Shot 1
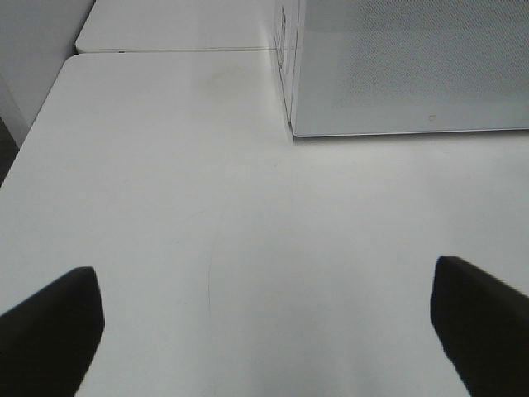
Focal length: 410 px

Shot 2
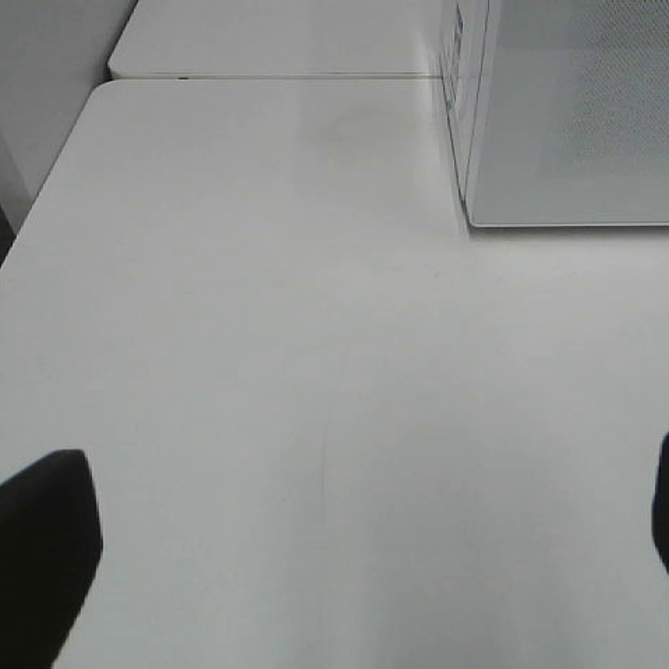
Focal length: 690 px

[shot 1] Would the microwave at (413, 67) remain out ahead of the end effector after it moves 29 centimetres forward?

Yes.

